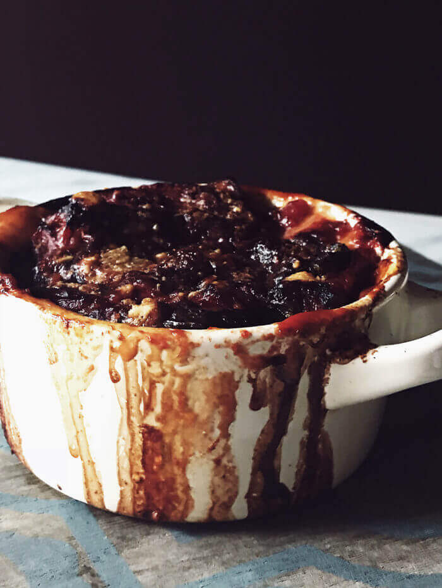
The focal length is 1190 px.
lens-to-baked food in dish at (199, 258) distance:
34 centimeters
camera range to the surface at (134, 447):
30 centimeters
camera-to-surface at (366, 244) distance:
35 centimeters
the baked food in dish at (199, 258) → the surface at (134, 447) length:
6 centimeters
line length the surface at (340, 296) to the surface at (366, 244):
4 centimeters
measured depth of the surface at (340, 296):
32 centimeters
